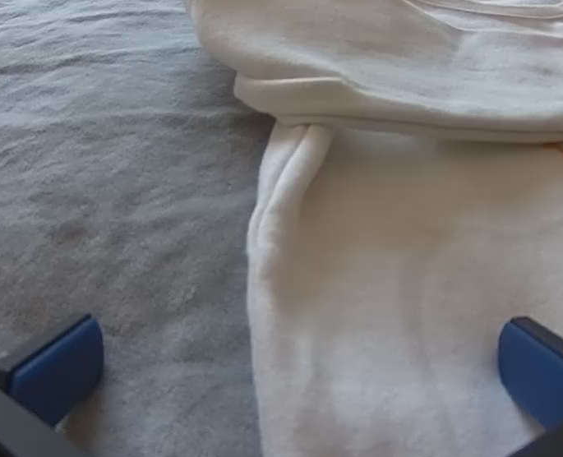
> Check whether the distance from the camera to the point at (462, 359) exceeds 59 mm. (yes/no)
yes
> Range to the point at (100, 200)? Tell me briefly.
About 191 mm.
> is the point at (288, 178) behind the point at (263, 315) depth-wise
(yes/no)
yes
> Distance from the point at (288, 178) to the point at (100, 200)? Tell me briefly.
Around 62 mm, point to point.
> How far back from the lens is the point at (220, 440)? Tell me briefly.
That's 129 mm.
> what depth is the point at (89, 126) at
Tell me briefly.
Estimated at 223 mm.
